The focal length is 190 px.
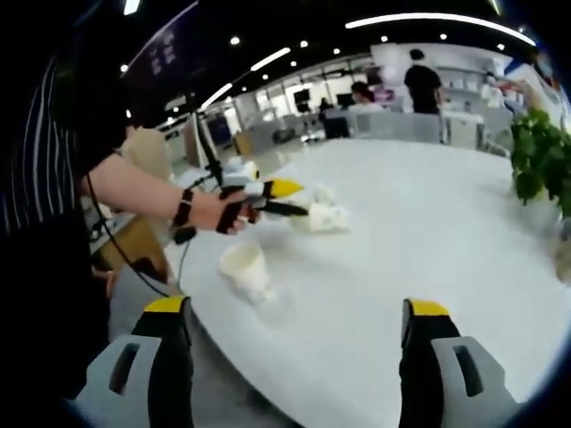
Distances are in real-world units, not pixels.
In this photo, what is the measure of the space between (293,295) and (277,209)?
0.17m

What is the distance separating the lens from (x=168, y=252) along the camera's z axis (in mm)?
544

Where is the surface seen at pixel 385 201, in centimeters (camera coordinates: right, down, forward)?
(24.3, -4.1, 47.0)

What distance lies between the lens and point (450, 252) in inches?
10.69

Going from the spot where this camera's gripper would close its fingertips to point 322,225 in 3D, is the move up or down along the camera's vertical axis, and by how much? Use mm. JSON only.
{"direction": "up", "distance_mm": 38}

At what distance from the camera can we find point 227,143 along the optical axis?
529.0 cm

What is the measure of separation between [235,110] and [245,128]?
2.316 feet

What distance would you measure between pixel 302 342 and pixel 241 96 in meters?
6.02

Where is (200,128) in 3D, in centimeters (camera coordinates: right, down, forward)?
(-42.4, -39.3, 69.9)

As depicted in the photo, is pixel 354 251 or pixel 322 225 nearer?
pixel 354 251

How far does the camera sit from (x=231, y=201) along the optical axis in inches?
12.80

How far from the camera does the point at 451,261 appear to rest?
0.834 ft

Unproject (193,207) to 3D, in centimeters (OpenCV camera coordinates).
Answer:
(-18.7, -1.8, 31.0)

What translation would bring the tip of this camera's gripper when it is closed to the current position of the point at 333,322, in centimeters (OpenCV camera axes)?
(4.5, 10.2, 12.0)

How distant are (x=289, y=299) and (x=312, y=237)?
0.17 m

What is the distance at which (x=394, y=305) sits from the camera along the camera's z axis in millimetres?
238

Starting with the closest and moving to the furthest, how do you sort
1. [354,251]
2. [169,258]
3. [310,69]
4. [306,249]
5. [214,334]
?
[214,334]
[354,251]
[306,249]
[169,258]
[310,69]

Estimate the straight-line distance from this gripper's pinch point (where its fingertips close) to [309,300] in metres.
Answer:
0.19

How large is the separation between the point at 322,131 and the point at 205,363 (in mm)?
5451

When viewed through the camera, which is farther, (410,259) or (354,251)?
(354,251)

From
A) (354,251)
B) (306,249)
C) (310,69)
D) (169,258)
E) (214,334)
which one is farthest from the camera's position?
(310,69)

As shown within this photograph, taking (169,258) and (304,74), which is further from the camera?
(304,74)

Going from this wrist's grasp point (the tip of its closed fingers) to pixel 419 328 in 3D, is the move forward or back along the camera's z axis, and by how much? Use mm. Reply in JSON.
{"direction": "back", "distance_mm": 67}

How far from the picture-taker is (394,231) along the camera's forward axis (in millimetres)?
371

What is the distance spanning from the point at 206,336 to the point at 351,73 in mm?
5951

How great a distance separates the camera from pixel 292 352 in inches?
8.69

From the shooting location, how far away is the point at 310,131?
17.184ft
